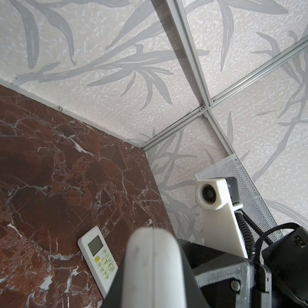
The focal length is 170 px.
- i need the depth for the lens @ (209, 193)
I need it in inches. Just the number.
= 7.6
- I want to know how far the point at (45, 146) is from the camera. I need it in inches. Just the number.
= 15.3
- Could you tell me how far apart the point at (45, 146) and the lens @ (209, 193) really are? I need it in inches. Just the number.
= 14.5
